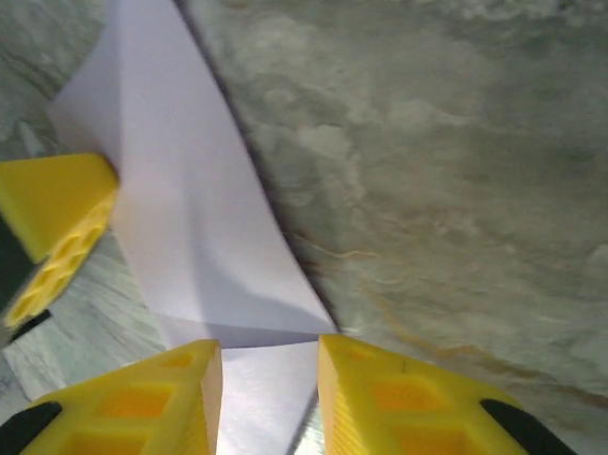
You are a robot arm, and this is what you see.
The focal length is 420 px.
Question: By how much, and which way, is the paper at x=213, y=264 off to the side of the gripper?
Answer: left 18 mm

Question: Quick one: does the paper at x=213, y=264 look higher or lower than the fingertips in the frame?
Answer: higher

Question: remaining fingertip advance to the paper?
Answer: 43 mm

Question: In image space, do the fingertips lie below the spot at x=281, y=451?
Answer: no

